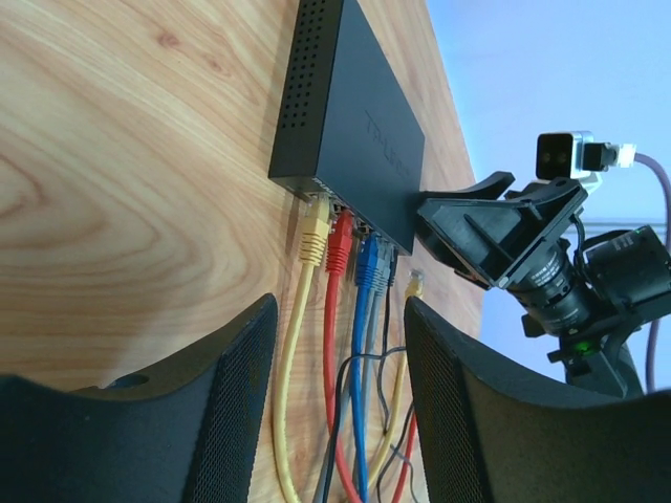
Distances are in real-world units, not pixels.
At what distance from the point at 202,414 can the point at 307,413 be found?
0.547 feet

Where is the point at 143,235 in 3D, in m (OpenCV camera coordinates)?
(-0.063, -0.006, 0.128)

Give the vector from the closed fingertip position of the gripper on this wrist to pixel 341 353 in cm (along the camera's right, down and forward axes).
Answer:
(0.0, 4.3, 11.4)

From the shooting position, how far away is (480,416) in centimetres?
7.2

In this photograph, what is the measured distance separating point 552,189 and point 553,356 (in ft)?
0.51

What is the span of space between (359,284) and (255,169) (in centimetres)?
11.3

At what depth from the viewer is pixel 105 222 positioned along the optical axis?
0.12 meters

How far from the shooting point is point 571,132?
33.6cm

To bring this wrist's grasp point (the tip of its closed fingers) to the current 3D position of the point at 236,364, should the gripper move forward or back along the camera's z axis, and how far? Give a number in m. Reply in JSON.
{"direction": "back", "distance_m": 0.055}

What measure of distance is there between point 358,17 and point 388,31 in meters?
0.12

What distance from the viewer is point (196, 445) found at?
0.07 m

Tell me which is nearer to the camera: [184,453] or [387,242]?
[184,453]

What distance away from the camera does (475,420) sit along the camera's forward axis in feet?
0.24

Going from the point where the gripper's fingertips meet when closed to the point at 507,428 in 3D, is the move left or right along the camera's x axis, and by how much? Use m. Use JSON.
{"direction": "right", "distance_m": 0.026}

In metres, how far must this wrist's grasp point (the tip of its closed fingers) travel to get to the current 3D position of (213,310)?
0.05

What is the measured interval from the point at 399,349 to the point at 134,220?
29.0 cm

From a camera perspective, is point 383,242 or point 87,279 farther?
point 383,242

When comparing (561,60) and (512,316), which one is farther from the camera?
(512,316)

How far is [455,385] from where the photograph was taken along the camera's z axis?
8.7 cm

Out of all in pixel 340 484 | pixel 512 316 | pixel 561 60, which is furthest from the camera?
pixel 512 316

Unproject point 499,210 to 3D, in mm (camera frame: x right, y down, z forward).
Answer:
(114, -32, 296)

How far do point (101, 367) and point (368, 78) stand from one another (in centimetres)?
18.6

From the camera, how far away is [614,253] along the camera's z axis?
33.0 cm

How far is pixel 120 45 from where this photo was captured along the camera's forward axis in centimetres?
11.8

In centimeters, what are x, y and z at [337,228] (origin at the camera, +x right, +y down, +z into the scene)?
(-0.3, -1.4, 22.4)

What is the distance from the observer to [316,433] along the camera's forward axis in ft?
0.78

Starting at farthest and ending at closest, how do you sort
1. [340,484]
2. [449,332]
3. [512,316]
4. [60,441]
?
[512,316] → [340,484] → [449,332] → [60,441]
